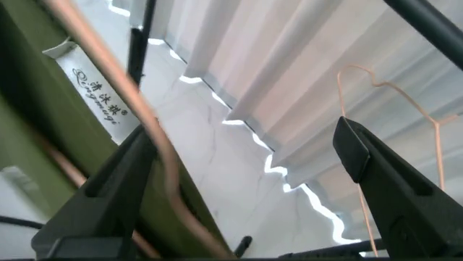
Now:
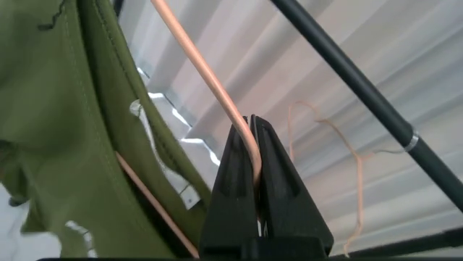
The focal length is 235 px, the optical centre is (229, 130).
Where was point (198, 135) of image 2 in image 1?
[238, 116]
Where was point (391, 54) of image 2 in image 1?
out of view
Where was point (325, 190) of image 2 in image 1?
hidden
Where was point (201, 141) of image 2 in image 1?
[242, 122]
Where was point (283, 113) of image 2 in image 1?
[328, 86]
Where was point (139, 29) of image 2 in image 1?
[174, 15]
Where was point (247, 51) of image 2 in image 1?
[285, 23]
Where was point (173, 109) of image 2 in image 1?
[212, 93]
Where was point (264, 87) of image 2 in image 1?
[306, 60]
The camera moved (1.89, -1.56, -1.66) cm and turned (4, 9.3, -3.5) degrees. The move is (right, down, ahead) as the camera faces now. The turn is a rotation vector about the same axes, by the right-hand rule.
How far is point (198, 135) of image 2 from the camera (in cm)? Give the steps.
Same point in image 1: (238, 116)
Lens distortion: small
Without the rotation = (238, 116) rotated by (-4, -9.3, 3.5) degrees = (200, 132)
Disparity in y = 132 − 135 = -3 px, too small to triangulate
Depth ≈ 152.2 cm
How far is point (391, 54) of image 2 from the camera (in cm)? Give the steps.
Same point in image 1: out of view, so can't triangulate
Depth ≈ 81.7 cm
